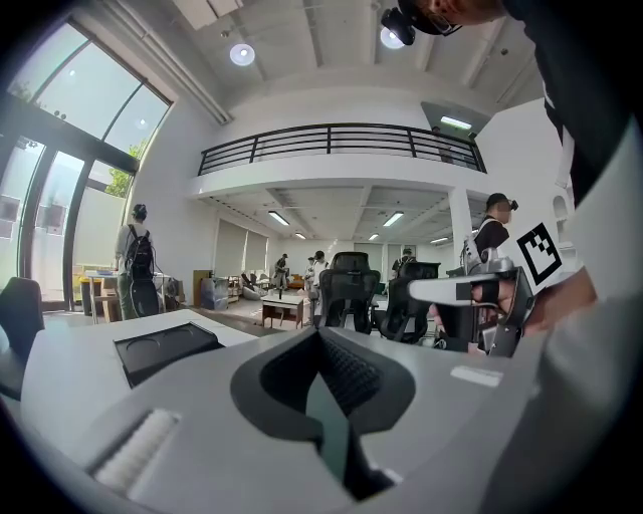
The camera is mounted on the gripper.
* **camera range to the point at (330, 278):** 1.16m
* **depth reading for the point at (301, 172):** 2.27m
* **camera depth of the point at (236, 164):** 2.74m
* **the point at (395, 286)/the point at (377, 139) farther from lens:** the point at (377, 139)
